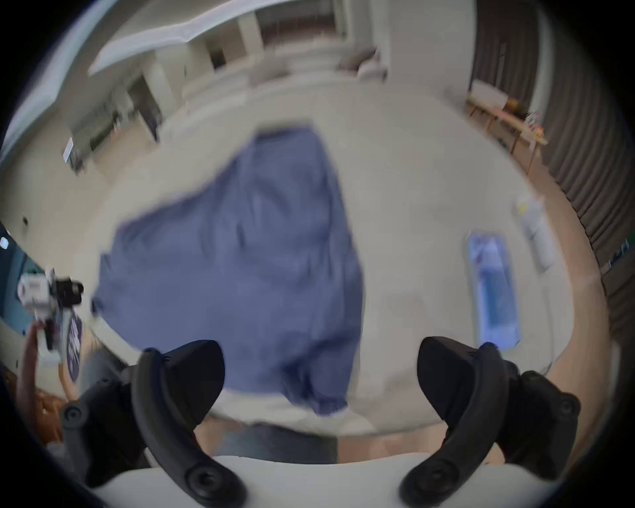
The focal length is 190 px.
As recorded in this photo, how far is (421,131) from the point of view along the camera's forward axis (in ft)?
1.346

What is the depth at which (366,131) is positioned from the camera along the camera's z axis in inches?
17.09

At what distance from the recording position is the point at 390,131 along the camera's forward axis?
420mm

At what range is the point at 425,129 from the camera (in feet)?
1.370

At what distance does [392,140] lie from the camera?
395 mm
